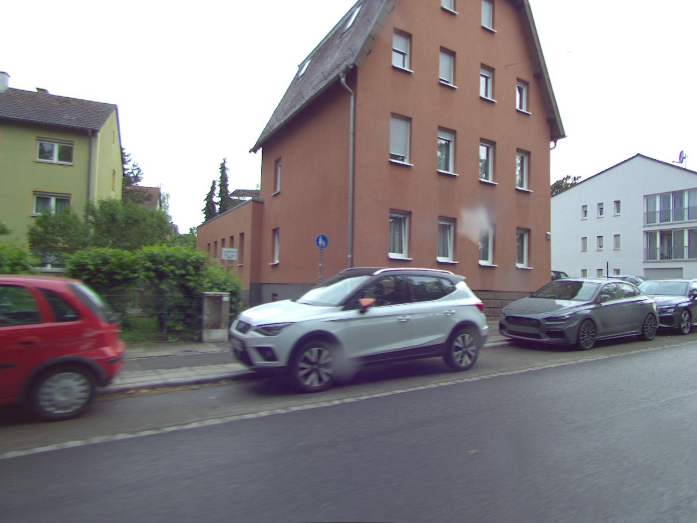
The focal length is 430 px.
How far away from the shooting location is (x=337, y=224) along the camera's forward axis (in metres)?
13.6

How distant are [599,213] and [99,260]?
38.0 metres

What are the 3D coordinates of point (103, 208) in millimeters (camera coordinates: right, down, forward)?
(-10422, -2142, 18274)

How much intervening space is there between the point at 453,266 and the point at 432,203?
227cm

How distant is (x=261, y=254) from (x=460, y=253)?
31.1 ft

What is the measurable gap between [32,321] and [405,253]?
11.1 metres

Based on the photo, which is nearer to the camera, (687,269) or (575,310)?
(575,310)

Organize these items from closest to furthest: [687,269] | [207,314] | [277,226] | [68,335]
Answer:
[68,335] < [207,314] < [277,226] < [687,269]

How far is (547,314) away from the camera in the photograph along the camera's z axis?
342 inches

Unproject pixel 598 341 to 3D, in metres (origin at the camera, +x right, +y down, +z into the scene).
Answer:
(5.39, 1.66, 9.22)

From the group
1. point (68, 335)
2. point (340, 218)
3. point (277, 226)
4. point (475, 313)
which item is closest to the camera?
point (68, 335)

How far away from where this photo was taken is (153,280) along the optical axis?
1073 centimetres

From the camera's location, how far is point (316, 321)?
18.0 feet

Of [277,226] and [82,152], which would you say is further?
[82,152]

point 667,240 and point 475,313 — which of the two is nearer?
point 475,313

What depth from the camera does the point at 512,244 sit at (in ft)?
54.2

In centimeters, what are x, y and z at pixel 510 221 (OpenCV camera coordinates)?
(621, -150, 1650)

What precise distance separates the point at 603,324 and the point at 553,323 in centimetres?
154

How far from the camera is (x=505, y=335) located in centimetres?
968

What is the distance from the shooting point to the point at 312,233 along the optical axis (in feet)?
41.6

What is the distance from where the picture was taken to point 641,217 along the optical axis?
111ft

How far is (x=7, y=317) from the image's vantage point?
4926 millimetres

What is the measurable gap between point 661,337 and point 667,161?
1169 inches
